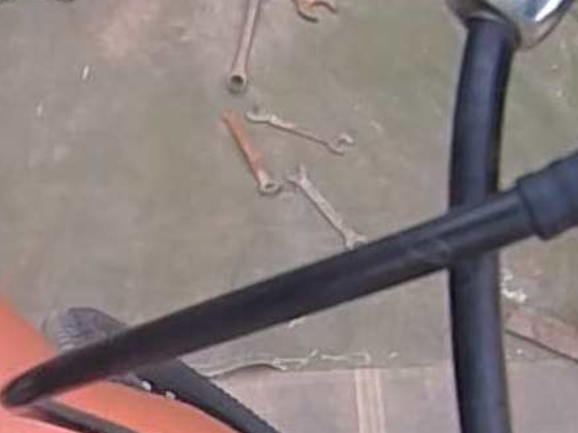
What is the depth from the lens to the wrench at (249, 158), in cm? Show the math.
Opposite edges: (223, 116), (274, 194)
Physical span across the line of sight ≈ 12.8 cm
Span in pixels = √((274 - 223)² + (194 - 116)²) = 93 px
Focal length ≈ 920 px
Depth = focal length × physical span / span in pixels = 920 × 12.8 / 93 = 126.6 cm
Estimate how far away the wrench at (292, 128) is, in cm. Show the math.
Opposite edges: (245, 117), (351, 146)
Physical span across the line of sight ≈ 15.4 cm
Span in pixels = √((351 - 245)² + (146 - 117)²) = 110 px
Depth = focal length × physical span / span in pixels = 920 × 15.4 / 110 = 128.8 cm
